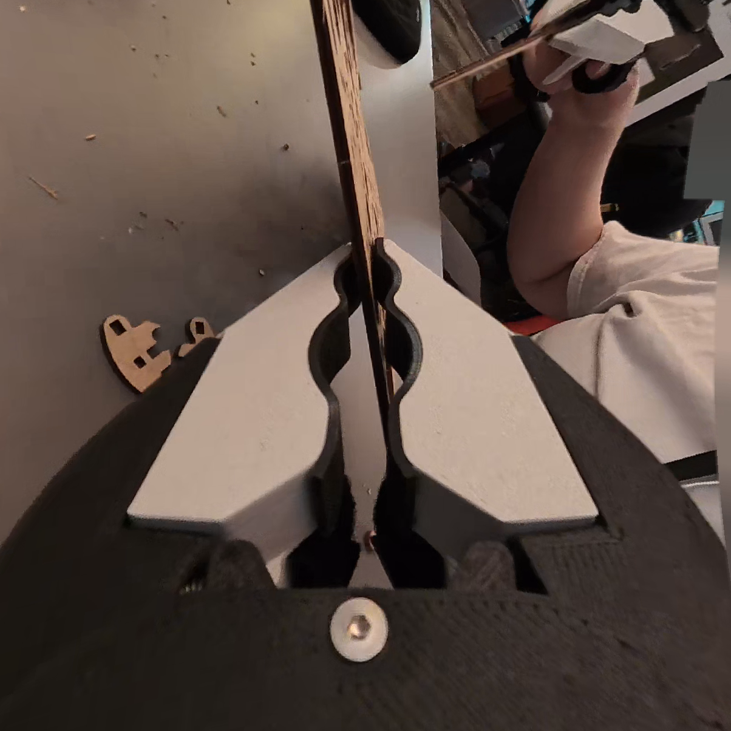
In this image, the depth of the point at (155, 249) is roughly 0.162 m.
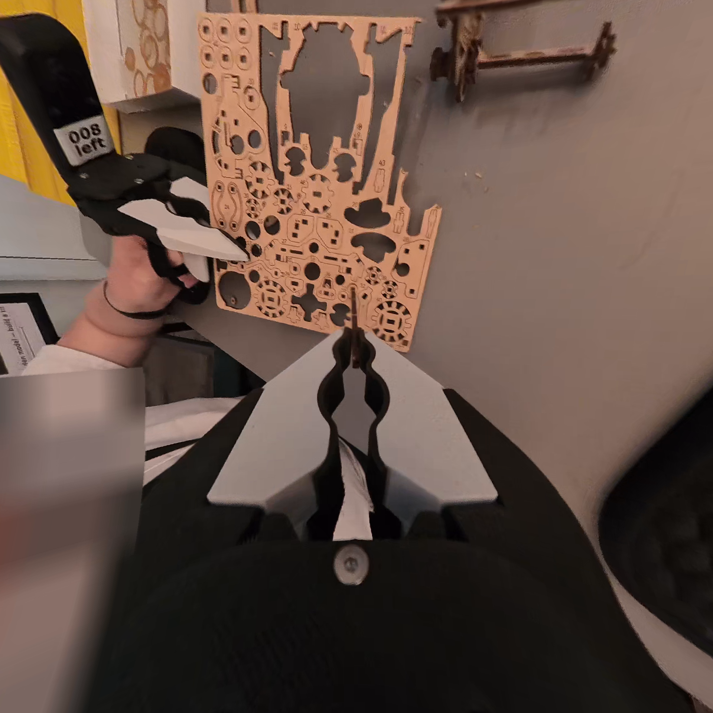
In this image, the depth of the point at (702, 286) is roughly 0.132 m.
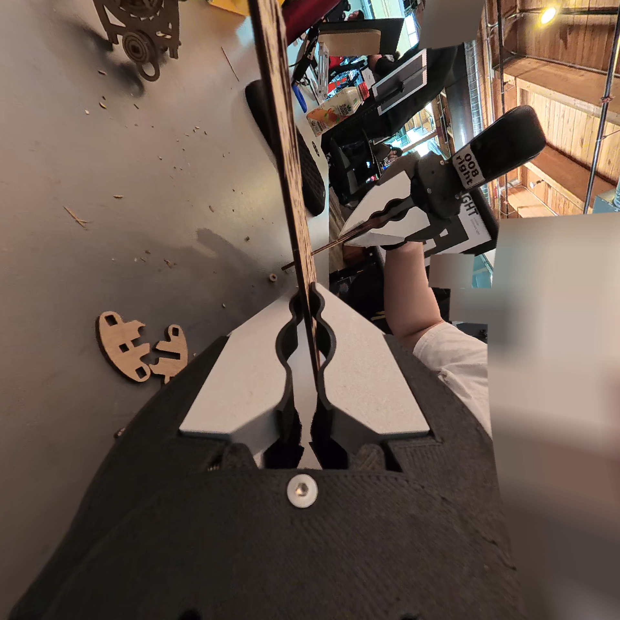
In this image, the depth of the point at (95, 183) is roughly 0.118 m.
